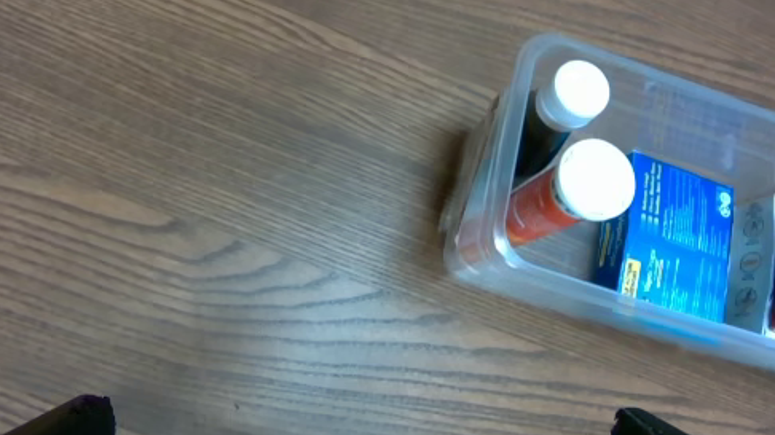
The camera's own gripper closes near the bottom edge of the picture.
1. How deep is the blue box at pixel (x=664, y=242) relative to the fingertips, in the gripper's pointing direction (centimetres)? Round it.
Roughly 23 cm
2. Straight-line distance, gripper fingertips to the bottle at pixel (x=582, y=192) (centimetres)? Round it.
Roughly 15 cm
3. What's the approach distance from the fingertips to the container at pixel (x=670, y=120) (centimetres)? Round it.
Roughly 24 cm
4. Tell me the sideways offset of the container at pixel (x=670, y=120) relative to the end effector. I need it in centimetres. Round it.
19 cm to the right
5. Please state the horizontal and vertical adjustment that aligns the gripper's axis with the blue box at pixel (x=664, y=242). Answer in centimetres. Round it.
20 cm to the right / 7 cm down
